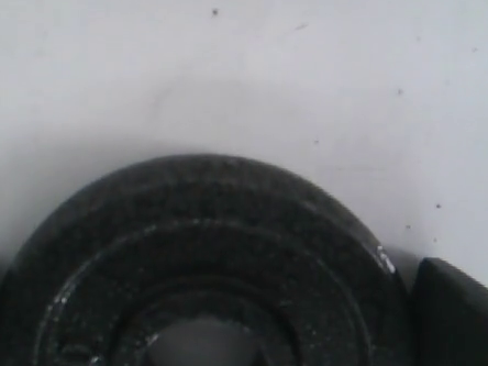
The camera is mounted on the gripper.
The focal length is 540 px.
depth from camera for the black plate near column 201, row 243
Approximately 10 cm.
Tell me whether the black plate near column 201, row 243 is above or below the gripper axis in the wrist view, and how far.
Up by 2 cm.
